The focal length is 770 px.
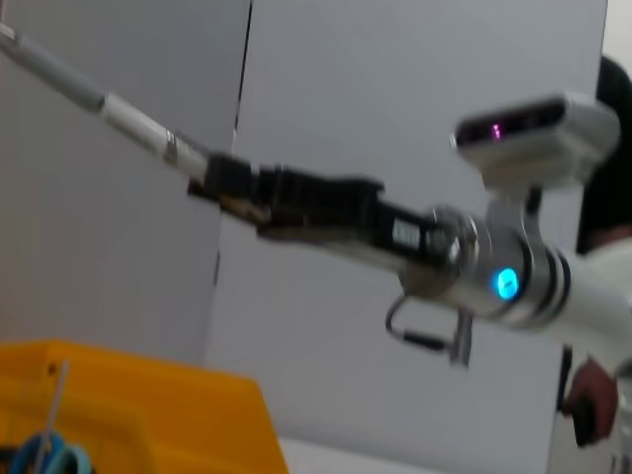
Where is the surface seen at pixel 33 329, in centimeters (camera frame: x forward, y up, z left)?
(62.4, -7.5, 22.9)

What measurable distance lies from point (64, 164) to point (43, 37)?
0.102 metres

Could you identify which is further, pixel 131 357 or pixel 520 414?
pixel 520 414

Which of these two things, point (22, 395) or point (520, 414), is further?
point (520, 414)

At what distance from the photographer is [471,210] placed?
83.2 centimetres

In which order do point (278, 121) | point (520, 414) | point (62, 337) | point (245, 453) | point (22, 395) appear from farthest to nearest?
point (278, 121) > point (520, 414) > point (62, 337) > point (245, 453) > point (22, 395)

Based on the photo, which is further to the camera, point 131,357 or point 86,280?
point 86,280

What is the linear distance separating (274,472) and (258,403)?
4.6cm

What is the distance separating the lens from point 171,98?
784mm

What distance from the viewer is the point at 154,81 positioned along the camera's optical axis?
751mm

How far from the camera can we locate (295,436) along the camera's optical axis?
878mm

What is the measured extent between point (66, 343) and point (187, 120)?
31.3 centimetres

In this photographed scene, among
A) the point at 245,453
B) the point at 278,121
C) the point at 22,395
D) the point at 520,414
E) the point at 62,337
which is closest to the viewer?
the point at 22,395

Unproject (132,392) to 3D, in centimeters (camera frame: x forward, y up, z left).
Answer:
(55.8, -11.2, 13.3)

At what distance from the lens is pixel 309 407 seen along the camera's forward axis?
0.876 m

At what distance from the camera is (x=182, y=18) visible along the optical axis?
2.580 feet

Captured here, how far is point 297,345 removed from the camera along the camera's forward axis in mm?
883

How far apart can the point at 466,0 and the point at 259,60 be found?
0.803ft

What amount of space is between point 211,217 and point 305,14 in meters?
0.261

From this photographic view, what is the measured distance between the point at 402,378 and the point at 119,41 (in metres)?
0.452

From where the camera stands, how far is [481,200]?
827 mm

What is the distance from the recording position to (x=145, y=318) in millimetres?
784

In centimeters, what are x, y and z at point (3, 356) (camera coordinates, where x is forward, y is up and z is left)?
(54.6, -8.5, 22.1)
